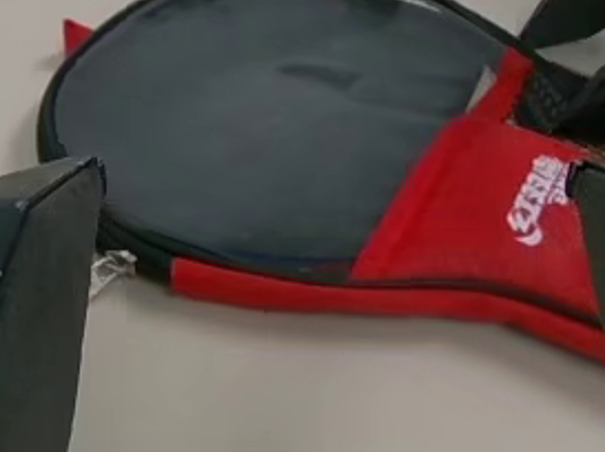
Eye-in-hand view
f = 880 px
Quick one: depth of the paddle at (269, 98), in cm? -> 33.8 cm.
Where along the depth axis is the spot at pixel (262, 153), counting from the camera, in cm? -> 31.5 cm.
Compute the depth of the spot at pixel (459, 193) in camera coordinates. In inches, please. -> 11.4 in.
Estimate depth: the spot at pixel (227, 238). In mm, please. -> 286 mm.
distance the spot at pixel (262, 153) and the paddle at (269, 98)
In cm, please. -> 3.3 cm.
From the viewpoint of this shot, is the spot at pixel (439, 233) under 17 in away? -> Yes.
